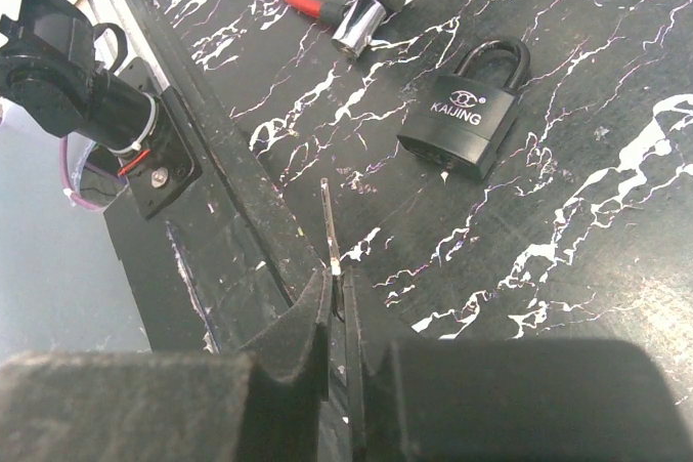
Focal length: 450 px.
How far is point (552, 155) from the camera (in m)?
0.247
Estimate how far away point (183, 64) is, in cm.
44.5
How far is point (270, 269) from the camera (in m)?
0.319
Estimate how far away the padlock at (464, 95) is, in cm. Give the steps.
Physical span ~ 5.2 cm
Edge pixels: (435, 82), (514, 118)
Span in pixels = sqrt((514 - 435)**2 + (118 - 82)**2) = 87 px
Distance = focal length * physical span / span in pixels = 450 * 5.2 / 87 = 26.9 cm
